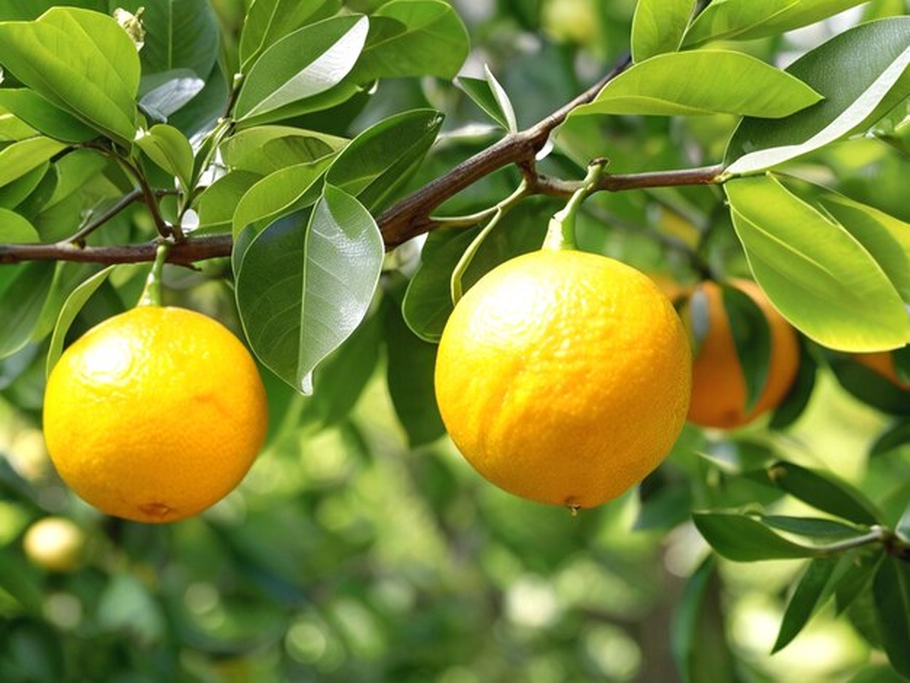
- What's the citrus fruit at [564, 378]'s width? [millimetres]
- 69 mm
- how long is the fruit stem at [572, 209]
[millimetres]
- 30 mm
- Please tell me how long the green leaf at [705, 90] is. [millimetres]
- 66 mm
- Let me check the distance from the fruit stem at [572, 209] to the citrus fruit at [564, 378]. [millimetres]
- 65 mm
